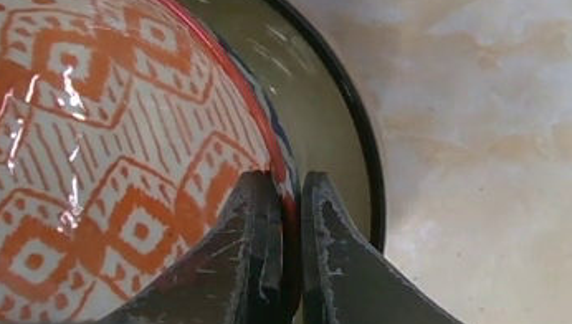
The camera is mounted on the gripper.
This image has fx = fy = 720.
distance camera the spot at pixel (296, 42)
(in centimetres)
16.3 centimetres
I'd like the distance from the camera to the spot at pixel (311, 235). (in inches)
4.2 inches
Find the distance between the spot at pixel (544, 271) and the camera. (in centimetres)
22.5 centimetres
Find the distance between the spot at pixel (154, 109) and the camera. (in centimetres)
17.7 centimetres
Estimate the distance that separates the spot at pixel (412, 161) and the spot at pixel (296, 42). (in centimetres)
8.2 centimetres
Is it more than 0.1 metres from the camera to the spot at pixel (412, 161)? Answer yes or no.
yes
